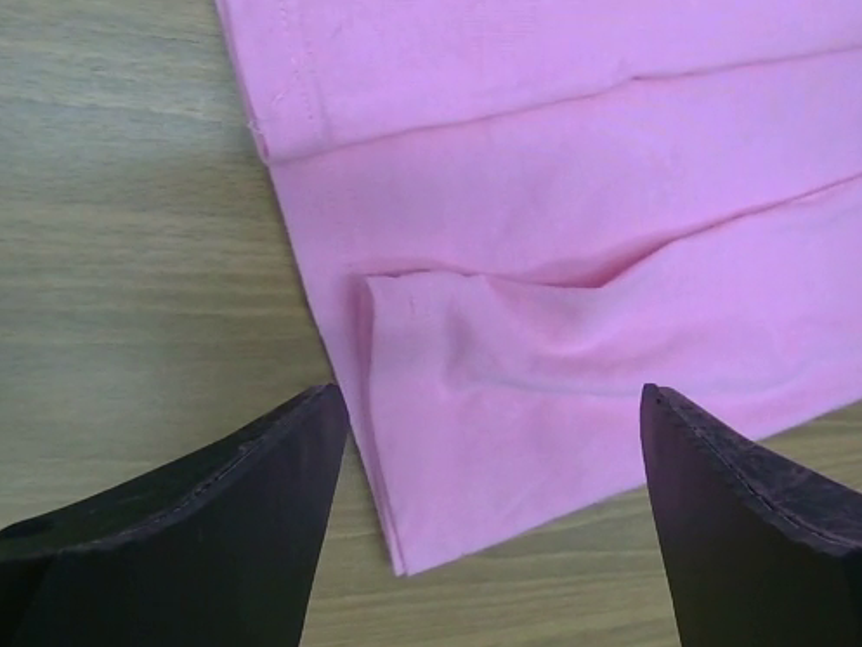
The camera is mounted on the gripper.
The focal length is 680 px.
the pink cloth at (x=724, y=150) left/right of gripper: right
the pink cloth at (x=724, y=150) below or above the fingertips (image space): above
